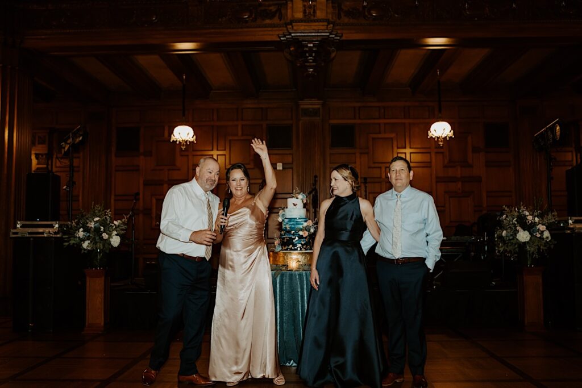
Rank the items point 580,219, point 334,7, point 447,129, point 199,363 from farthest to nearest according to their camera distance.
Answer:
point 447,129
point 334,7
point 580,219
point 199,363

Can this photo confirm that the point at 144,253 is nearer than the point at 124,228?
No

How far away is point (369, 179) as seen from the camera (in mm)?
10258

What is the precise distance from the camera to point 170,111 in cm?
1061

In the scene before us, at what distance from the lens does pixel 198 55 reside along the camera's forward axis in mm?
8320

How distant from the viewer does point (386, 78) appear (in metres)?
9.70

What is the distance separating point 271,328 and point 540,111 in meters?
9.08

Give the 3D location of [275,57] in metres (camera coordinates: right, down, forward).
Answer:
(-0.27, -2.42, 8.52)

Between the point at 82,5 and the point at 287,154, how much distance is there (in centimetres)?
479

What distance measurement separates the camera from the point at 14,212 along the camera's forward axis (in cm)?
688

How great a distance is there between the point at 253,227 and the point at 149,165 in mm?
7650

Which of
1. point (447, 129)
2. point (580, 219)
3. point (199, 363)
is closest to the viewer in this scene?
point (199, 363)

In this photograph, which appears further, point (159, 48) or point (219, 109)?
point (219, 109)

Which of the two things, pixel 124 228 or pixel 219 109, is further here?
pixel 219 109

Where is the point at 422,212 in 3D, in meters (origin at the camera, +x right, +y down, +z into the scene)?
(0.96, 0.14, 3.54)

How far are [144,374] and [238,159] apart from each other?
7154 millimetres

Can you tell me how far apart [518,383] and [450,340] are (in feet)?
5.28

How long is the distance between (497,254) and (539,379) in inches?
161

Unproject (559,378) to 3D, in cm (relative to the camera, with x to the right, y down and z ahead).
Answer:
(205, 141, 368)

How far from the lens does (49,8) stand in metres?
7.09

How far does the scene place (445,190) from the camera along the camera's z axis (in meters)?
10.3

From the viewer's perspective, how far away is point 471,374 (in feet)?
12.5

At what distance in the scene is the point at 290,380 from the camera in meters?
3.68
